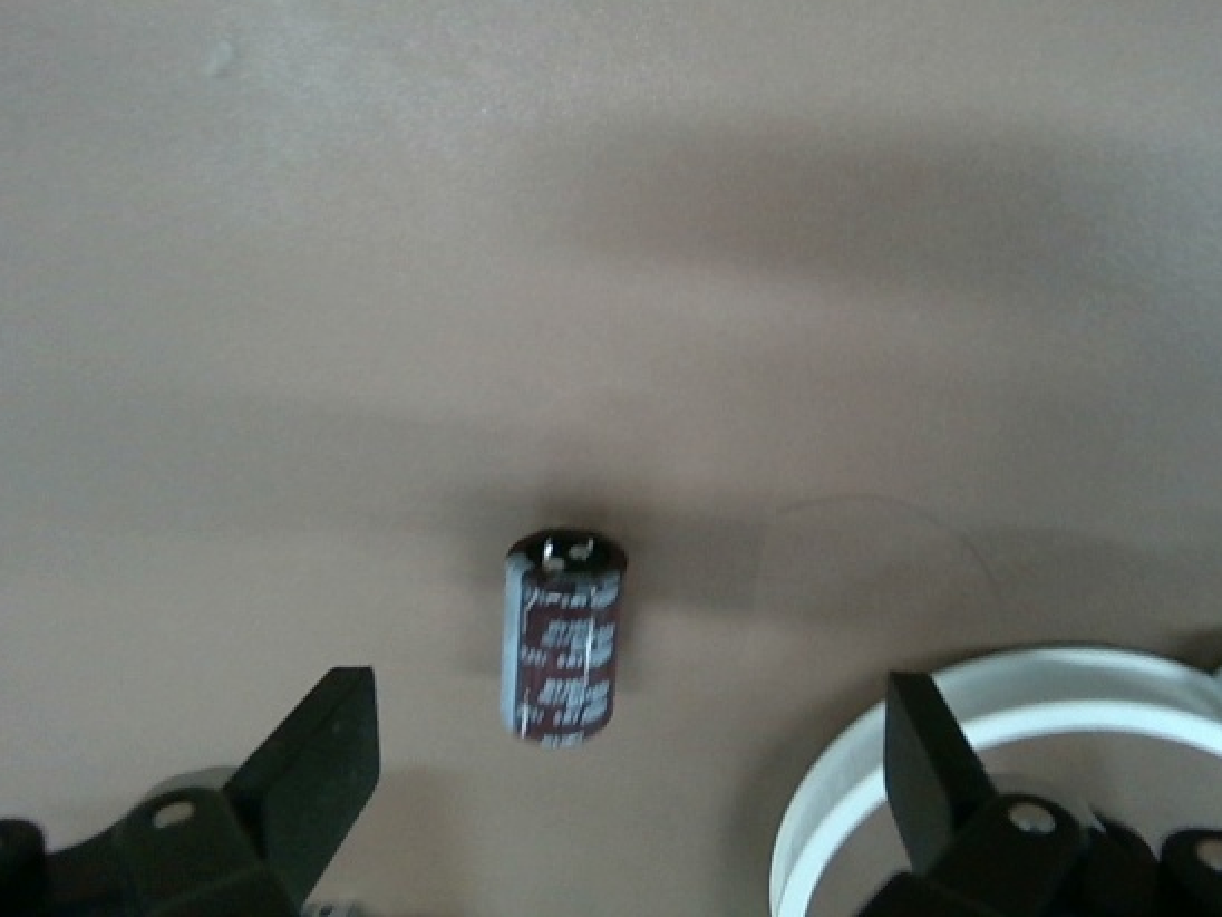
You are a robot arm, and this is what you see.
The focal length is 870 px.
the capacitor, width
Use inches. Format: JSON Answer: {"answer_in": 1.1}
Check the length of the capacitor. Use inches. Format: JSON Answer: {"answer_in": 2.1}
